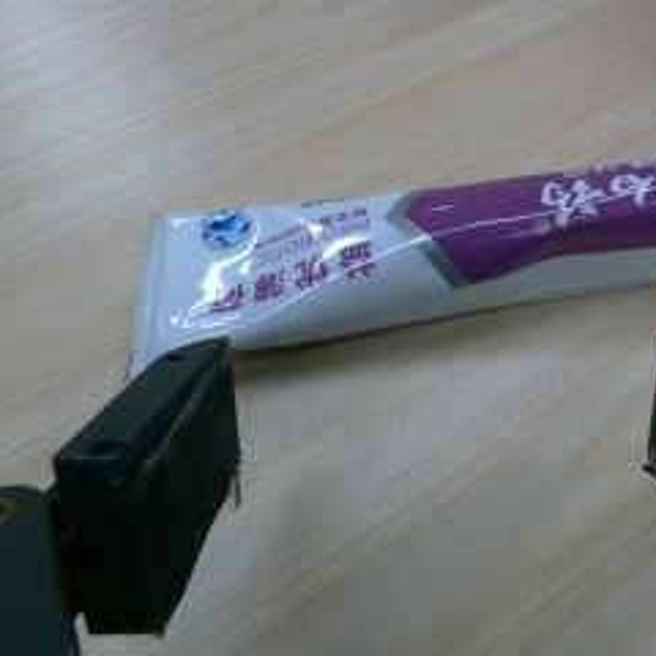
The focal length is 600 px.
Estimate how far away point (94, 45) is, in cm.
20.4
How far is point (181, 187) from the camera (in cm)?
17.0
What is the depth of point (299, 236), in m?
0.141
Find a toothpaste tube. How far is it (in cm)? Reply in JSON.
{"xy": [271, 274], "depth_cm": 13.6}
